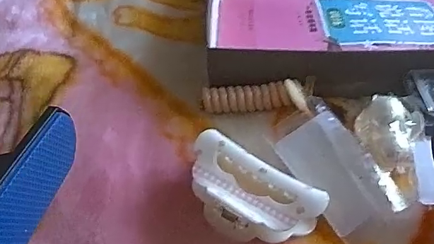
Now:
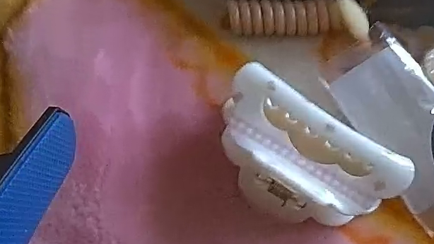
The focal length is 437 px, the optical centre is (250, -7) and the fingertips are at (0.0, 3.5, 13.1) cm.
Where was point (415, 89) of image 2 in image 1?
[339, 143]
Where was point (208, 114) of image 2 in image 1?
[184, 168]
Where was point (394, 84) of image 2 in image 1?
[323, 141]
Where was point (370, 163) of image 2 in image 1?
[291, 193]
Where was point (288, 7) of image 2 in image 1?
[247, 90]
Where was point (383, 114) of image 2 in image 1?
[314, 162]
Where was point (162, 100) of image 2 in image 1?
[153, 160]
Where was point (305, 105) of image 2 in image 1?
[244, 155]
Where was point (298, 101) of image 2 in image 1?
[240, 152]
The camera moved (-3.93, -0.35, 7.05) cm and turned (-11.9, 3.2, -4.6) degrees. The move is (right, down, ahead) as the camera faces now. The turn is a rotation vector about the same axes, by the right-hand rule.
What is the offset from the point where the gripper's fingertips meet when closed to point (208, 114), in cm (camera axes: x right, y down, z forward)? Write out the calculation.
In image 1: (184, 168)
Lens distortion: too large to triangulate
Depth ≈ 17.4 cm
Right of the camera ≈ -1.7 cm
Down from the camera ≈ 5.0 cm
Offset = (right, down, depth) - fingertips = (-1.7, 5.0, 17.4) - (0.0, 3.5, 13.1) = (-1.7, 1.5, 4.3) cm
If I closed now, would that point be between the fingertips? no
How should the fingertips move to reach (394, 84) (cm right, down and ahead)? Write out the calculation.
In image 1: (323, 141)
Lens distortion: noticeable, but triangulation still works here
Corrected for the turn = (323, 141) rotated by (11.9, -3.2, 4.6) degrees = (287, 49)
Shift in x = 287 - 394 = -107 px
Pixels from centre = 287 - 250 = 37 px
Depth = (focal length × move right - pixels from centre × move ahead) / shift = (437 × (-3.93) - 37 × 7.05) / (-107) = (-1717.41 - 260.85) / (-107) = -1978.26 / (-107) = 18.5 cm
Right of the camera ≈ 6.4 cm
Down from the camera ≈ 4.1 cm
Offset = (right, down, depth) - fingertips = (6.4, 4.1, 18.5) - (0.0, 3.5, 13.1) = (6.4, 0.6, 5.4) cm
If I closed now, would that point be between the fingertips? no
